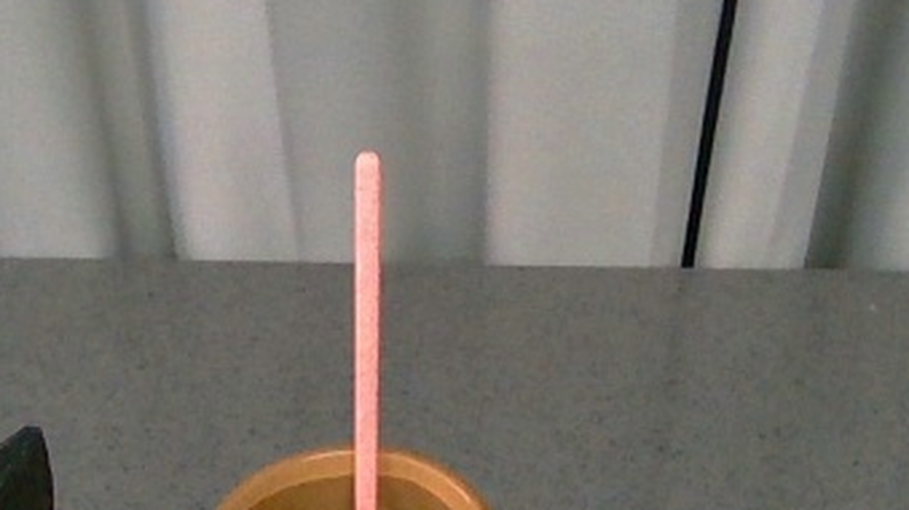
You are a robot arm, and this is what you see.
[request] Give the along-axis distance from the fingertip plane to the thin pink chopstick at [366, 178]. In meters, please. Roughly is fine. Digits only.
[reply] 0.19
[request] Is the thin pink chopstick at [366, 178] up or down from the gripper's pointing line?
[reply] down
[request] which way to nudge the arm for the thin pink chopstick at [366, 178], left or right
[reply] left
